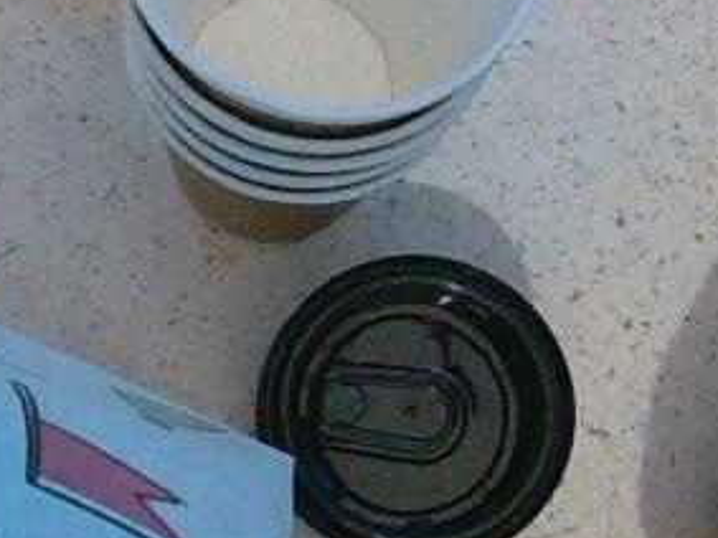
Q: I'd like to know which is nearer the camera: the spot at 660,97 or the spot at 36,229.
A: the spot at 36,229
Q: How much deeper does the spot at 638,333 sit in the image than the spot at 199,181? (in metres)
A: 0.068 metres
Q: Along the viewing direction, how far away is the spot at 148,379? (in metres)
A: 0.318 metres
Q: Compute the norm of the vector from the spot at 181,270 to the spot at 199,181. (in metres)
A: 0.053 metres
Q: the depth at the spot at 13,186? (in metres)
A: 0.327 metres
